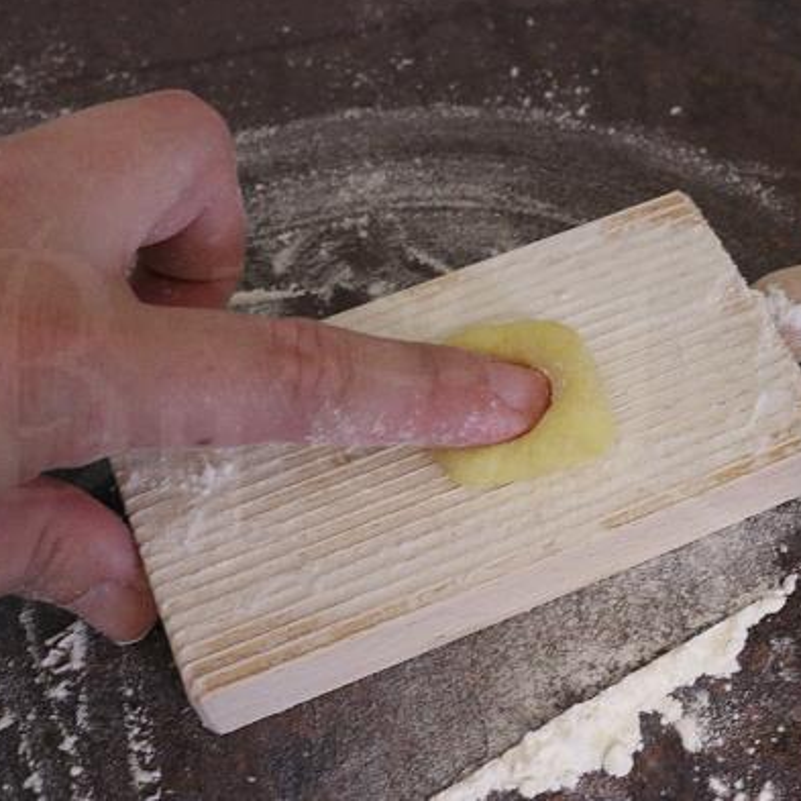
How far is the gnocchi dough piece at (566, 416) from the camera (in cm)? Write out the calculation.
Endpoints: (434, 453), (602, 453)
True size ~ 3.0 cm
Apparent size = 602 - 434 = 168 px
Focal length ~ 2190 px
Depth = focal length * true size / apparent size = 2190 * 3.0 / 168 = 39.1 cm
